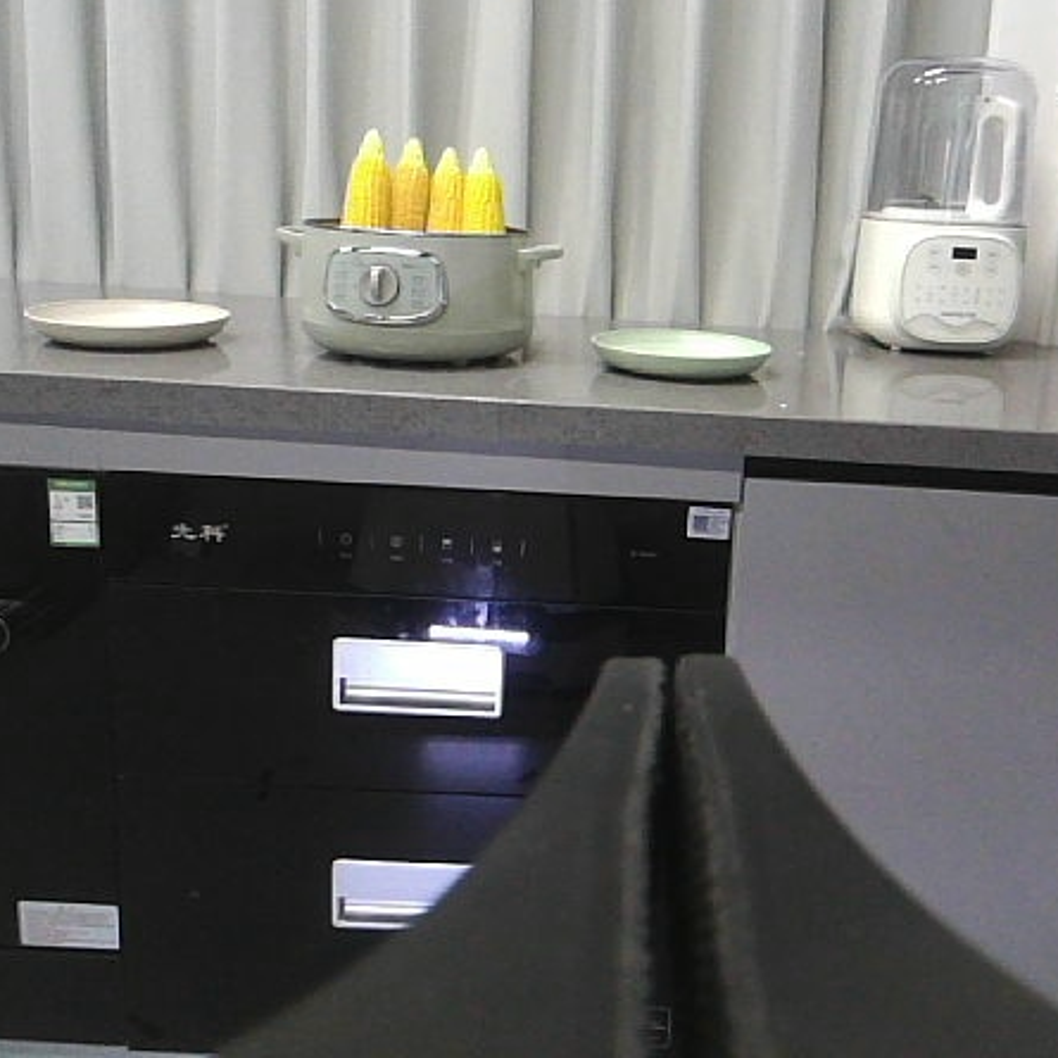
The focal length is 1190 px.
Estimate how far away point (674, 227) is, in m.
1.665
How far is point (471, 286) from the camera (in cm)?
118.1
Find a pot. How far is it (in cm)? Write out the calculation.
Location: (386, 296)
Edges: (295, 286), (530, 298)
Span in the image = sqrt((530 - 295)**2 + (298 - 286)**2) = 235 px
Physical span ~ 23.6 cm
Depth = focal length * physical span / span in the image = 1190 * 23.6 / 235 = 119.5 cm
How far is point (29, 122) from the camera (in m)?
1.641
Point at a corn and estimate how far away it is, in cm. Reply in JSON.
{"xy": [367, 208], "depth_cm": 127.6}
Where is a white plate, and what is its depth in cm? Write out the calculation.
Location: (688, 355)
Edges: (594, 346), (765, 360)
Span in the image = sqrt((765 - 594)**2 + (360 - 346)**2) = 172 px
Physical span ~ 17.8 cm
Depth = focal length * physical span / span in the image = 1190 * 17.8 / 172 = 123.2 cm
